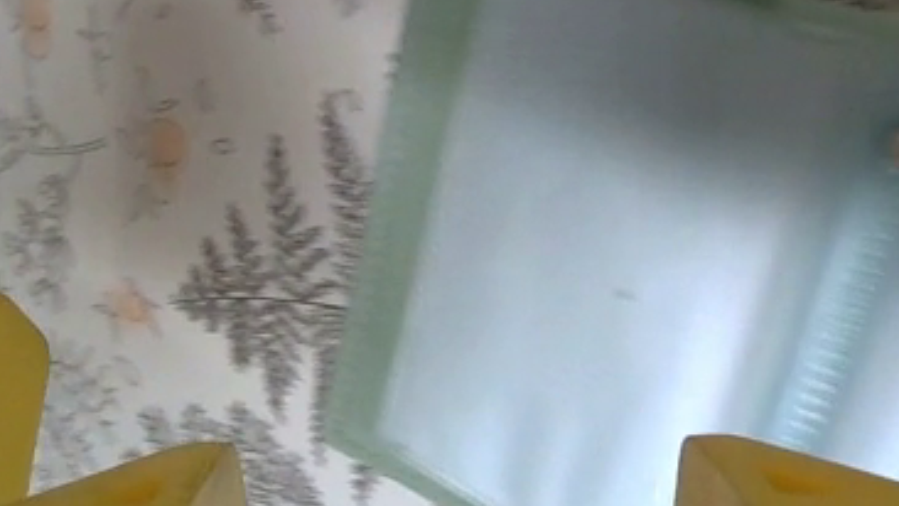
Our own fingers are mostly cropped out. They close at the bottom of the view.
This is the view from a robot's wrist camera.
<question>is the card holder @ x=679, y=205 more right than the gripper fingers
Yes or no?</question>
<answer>yes</answer>
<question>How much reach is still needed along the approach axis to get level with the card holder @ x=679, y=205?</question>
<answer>5.9 centimetres</answer>
